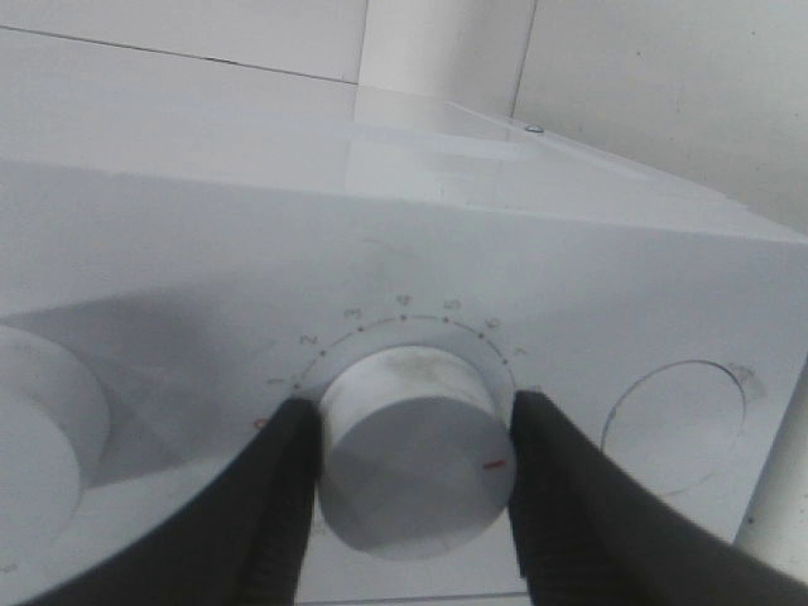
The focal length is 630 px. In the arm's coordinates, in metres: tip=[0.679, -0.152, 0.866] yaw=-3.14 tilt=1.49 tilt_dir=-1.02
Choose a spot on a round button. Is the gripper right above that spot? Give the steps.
Round button: at (668, 423)
Going straight down, the gripper lands at: (405, 444)
Offset right in the picture ≈ -0.001 m
Offset up in the picture ≈ 0.009 m
Picture right, in the arm's axes = (cos(yaw), sin(yaw)) = (cos(-3.14), sin(-3.14)) = (-1.000, -0.002)
Picture up, in the arm's axes = (-sin(yaw), cos(yaw)) = (0.002, -1.000)
Move = offset right × picture right + offset up × picture up = -0.001 × (-1.000, -0.002) + 0.009 × (0.002, -1.000) = (0.001, -0.009) m
Goal = tip + move = (0.679, -0.152) + (0.001, -0.009) = (0.680, -0.161) m
Length of the move = √(0.001² + (-0.009)²) = 0.009 m
Lined up (within 0.02 m)? 0.009 < 0.02, so yes
